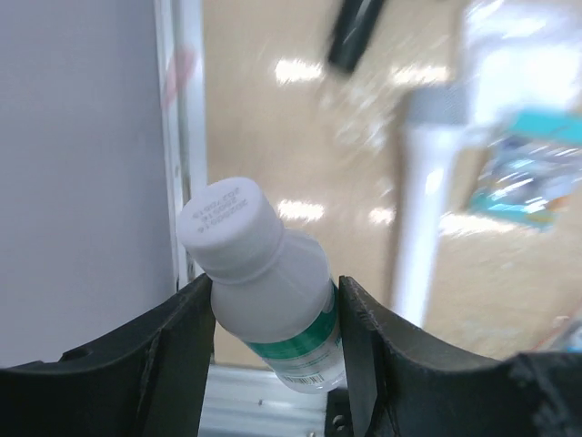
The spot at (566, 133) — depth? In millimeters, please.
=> 270
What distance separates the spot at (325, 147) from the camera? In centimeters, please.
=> 31.4
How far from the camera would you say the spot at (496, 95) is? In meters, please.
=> 0.269
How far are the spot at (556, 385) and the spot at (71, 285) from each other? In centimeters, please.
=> 28.9
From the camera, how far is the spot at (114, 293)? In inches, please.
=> 12.0
